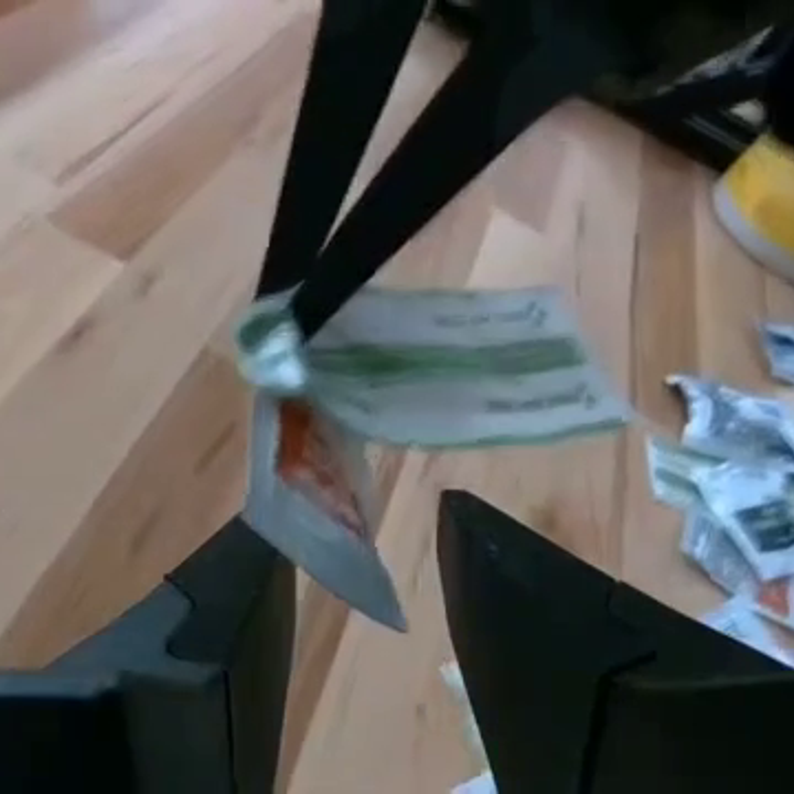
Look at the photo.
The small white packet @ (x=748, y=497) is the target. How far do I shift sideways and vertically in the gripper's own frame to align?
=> right: 18.3 centimeters, then down: 9.1 centimeters
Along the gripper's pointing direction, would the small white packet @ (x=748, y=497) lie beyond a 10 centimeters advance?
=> yes
